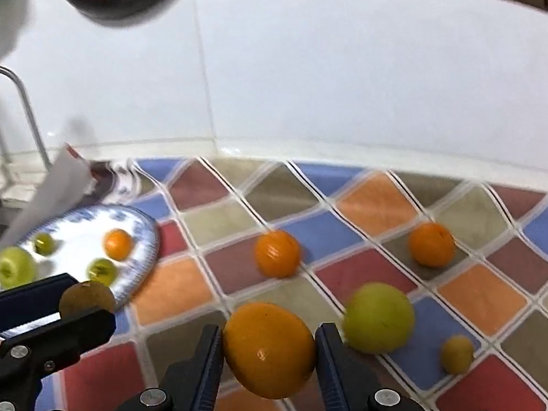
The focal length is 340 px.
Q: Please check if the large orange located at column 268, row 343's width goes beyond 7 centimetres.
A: Nope
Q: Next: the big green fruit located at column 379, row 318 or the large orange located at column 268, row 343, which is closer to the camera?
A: Closer: the large orange
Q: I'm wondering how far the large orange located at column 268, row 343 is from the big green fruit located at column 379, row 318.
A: They're about 124 millimetres apart.
